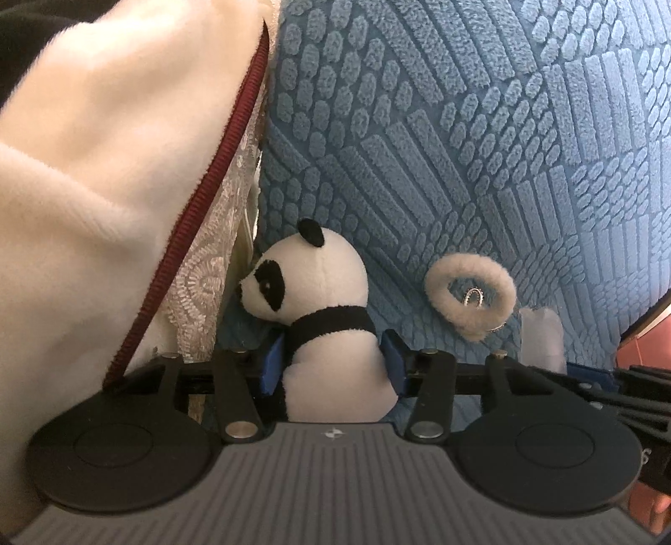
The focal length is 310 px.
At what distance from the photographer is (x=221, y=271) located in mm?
117

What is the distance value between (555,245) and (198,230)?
201 millimetres

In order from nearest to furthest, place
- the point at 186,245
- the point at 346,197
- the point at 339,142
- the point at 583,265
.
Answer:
the point at 186,245
the point at 339,142
the point at 346,197
the point at 583,265

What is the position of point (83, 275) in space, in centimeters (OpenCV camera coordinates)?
(-5.1, 0.2, 4.8)

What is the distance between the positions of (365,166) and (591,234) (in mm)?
159

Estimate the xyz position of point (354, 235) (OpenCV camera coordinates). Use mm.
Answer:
(10, -16, 172)

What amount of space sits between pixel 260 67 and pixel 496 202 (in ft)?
0.443

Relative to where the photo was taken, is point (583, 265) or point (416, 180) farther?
point (583, 265)

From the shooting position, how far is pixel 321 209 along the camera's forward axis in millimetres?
158

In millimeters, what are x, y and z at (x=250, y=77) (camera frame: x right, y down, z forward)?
(-30, -67, 95)

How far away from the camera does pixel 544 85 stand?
101 mm

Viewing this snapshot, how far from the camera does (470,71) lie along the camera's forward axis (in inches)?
4.13

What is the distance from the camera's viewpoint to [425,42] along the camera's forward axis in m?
0.098

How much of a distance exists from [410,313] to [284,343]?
96 millimetres

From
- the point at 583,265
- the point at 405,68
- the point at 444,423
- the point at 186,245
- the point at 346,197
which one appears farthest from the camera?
the point at 583,265

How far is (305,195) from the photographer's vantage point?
0.498 ft

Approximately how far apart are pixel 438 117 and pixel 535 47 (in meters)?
0.060

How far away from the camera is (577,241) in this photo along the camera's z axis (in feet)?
0.530

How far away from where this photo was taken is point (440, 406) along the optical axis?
69 mm

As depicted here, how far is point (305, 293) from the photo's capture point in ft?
0.444

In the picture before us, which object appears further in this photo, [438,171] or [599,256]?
[599,256]

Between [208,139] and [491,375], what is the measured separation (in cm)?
11.1

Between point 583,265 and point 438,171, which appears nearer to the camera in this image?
point 438,171
